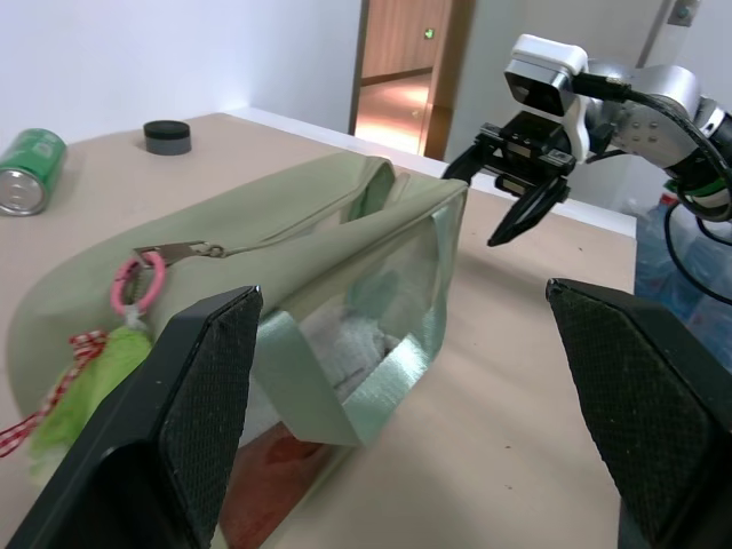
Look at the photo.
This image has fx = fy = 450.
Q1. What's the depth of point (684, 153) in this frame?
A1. It's roughly 13.5in from the lens.

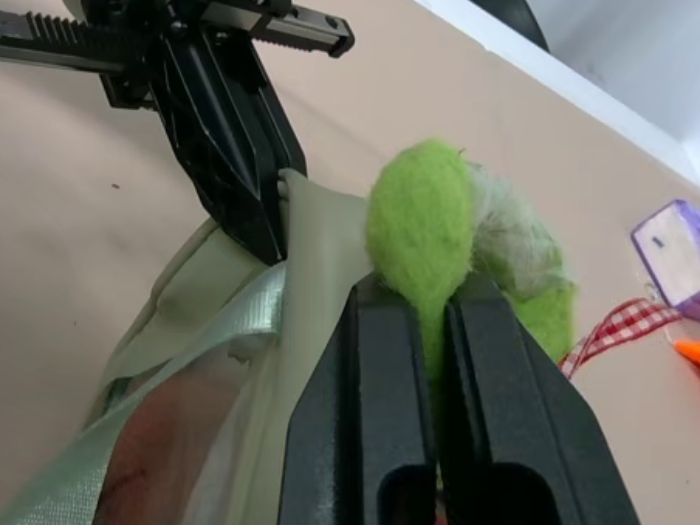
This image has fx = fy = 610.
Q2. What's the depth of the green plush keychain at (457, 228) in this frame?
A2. It's roughly 3.3in from the lens.

